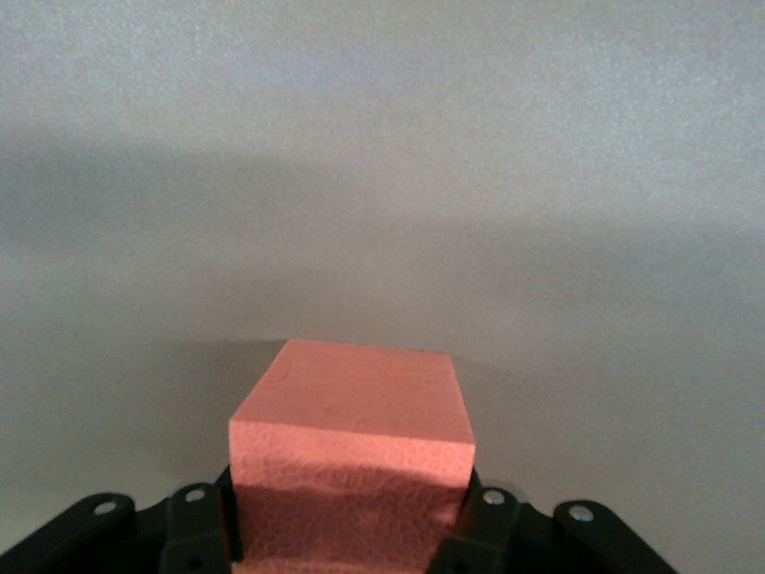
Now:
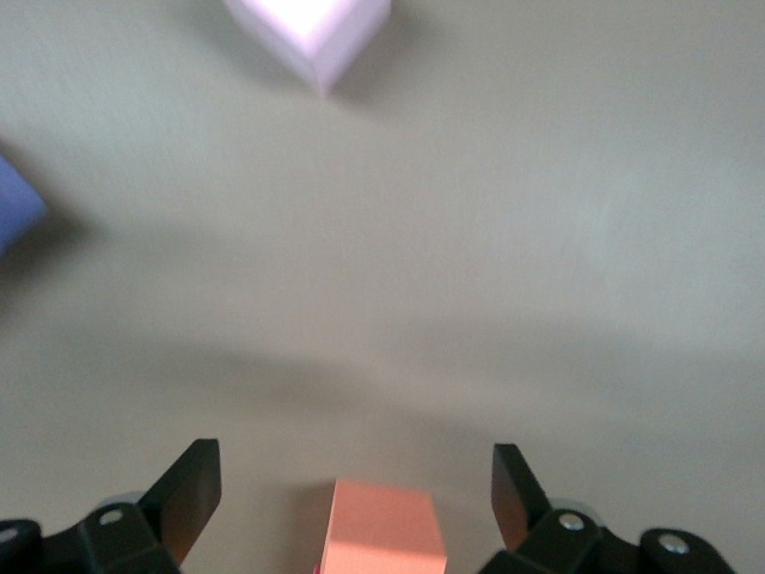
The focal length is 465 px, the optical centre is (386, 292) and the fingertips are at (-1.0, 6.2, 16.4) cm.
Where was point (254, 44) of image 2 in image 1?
out of view
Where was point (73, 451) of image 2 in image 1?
out of view
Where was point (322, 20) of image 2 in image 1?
out of view
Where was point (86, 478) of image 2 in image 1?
out of view
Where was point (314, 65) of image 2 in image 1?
out of view
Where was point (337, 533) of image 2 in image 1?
[258, 405]
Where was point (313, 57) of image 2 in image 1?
out of view
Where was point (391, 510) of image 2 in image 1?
[375, 375]
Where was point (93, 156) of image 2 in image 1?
out of view
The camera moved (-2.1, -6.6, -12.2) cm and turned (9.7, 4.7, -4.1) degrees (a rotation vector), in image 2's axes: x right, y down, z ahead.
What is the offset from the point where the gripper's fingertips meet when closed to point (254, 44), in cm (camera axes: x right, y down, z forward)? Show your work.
Same point in image 1: out of view, so can't triangulate
Estimated depth ≈ 24.7 cm
Right of the camera ≈ -7.1 cm
Down from the camera ≈ -13.3 cm
Offset = (right, down, depth) - fingertips = (-7.1, -13.3, 24.7) - (-1.0, 6.2, 16.4) = (-6.1, -19.5, 8.3) cm
Would closing now pinch that exact spot? no
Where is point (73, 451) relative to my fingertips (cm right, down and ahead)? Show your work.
Same point in image 1: out of view, so can't triangulate
Estimated depth ≈ 27.2 cm
Right of the camera ≈ -18.5 cm
Down from the camera ≈ 9.4 cm
Offset = (right, down, depth) - fingertips = (-18.5, 9.4, 27.2) - (-1.0, 6.2, 16.4) = (-17.5, 3.2, 10.8) cm
Would closing now pinch that exact spot? no
